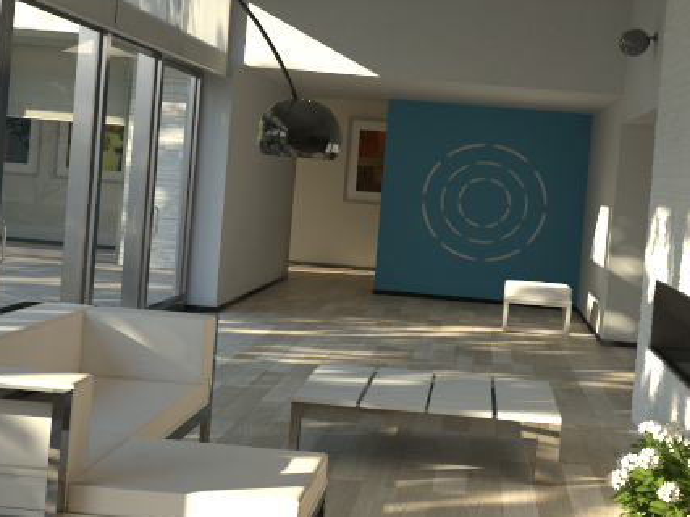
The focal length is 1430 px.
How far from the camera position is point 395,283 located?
16.1 m

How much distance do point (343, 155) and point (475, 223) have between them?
4338 millimetres

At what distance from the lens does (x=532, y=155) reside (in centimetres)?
1585

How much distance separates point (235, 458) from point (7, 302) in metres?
3.12

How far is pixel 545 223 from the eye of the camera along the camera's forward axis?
625 inches

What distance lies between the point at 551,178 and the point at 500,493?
9.98 m

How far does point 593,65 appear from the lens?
1236 cm

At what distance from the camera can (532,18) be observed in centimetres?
1239

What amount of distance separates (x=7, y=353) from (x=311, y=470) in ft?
4.37

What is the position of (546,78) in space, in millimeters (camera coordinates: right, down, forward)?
(1767, -1576, 12409)

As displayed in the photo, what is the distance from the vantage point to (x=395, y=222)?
16047 millimetres

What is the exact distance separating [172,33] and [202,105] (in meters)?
2.33

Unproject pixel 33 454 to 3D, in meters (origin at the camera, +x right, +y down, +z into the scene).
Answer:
(-0.90, 0.57, 4.24)

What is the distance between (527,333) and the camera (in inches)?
514

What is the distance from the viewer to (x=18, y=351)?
5.40 m

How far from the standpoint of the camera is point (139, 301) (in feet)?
35.3

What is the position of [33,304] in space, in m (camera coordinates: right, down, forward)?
(-1.37, 0.20, 6.41)

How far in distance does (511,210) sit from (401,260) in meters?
1.35
